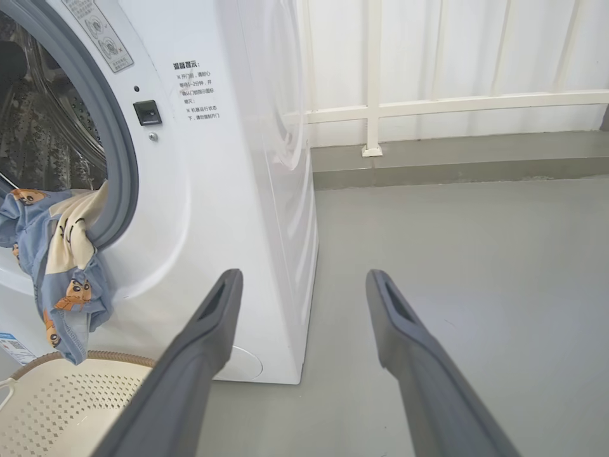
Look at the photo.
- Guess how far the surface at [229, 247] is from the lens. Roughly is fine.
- 32 centimetres
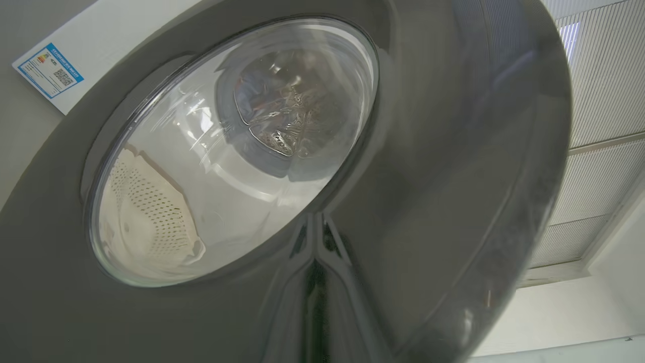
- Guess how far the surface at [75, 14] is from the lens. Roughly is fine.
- 34 centimetres
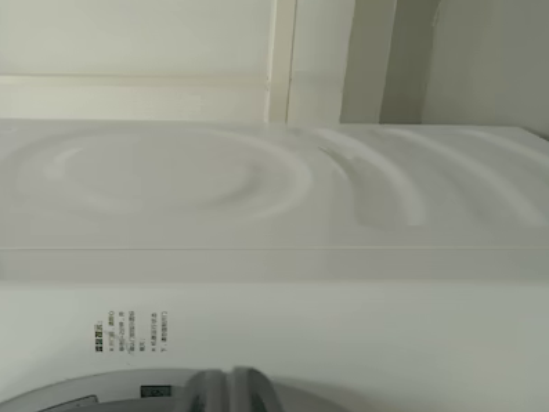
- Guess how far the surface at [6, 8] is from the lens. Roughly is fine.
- 100 centimetres
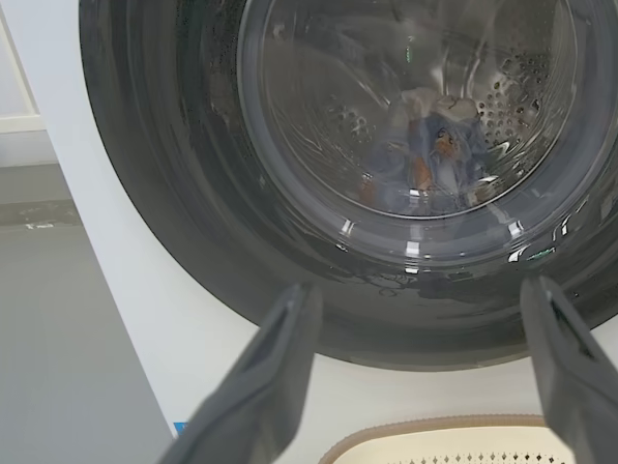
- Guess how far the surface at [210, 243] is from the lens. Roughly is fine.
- 40 centimetres
